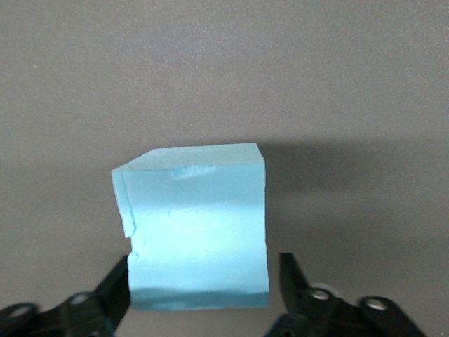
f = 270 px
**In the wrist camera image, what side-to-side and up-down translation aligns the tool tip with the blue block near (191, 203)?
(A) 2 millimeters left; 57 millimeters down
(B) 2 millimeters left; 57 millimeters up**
B

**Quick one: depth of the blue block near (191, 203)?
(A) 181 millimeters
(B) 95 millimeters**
B

